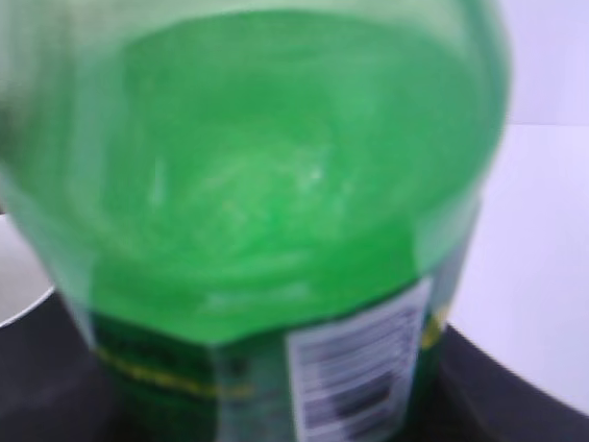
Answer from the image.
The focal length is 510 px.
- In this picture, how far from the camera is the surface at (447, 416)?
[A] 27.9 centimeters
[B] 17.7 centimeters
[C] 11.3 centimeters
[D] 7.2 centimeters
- [D] 7.2 centimeters
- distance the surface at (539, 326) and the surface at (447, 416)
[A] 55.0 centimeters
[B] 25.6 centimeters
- [B] 25.6 centimeters
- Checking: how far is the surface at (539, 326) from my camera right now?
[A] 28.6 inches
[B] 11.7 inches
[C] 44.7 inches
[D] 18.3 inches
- [B] 11.7 inches
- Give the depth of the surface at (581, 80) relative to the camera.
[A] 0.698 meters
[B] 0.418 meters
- [B] 0.418 meters
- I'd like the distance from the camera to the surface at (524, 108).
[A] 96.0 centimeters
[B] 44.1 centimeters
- [B] 44.1 centimeters
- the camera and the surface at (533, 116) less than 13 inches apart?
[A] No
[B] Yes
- [A] No
